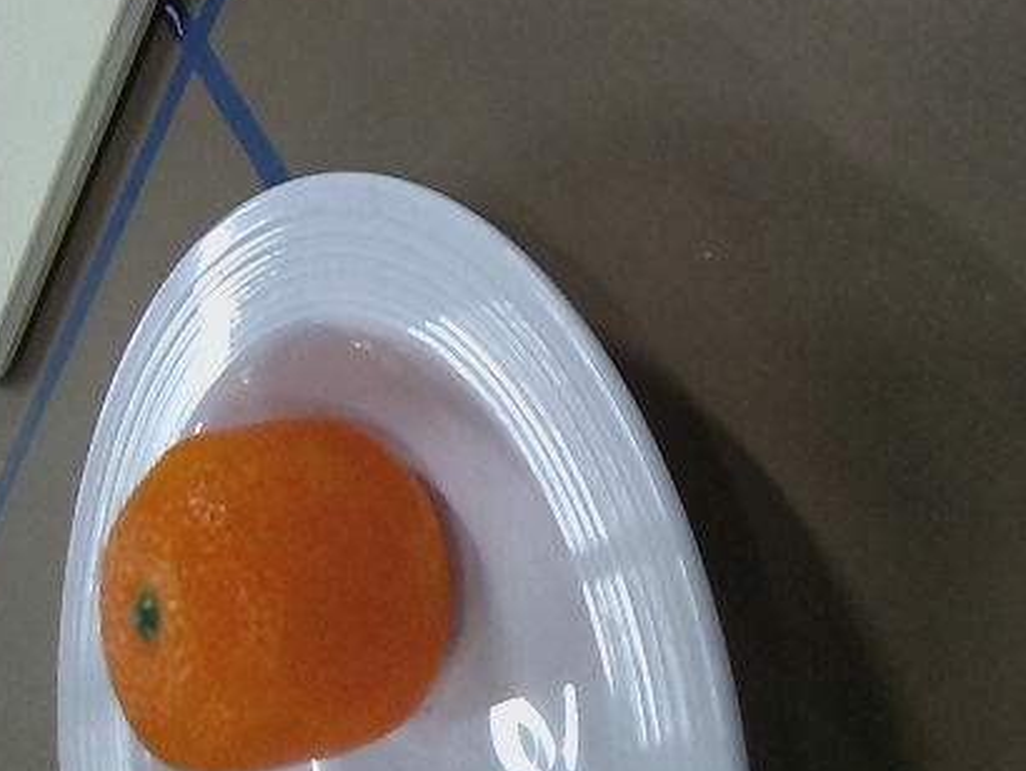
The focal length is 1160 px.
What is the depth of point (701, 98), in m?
0.216
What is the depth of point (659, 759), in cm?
16.5
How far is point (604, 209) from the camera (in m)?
0.230
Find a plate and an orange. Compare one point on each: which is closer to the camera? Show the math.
Plate: pixel (351, 296), depth: about 22.7 cm
Orange: pixel (279, 576), depth: about 20.0 cm
Compare the depths: 20.0 < 22.7
Closer to the camera: orange
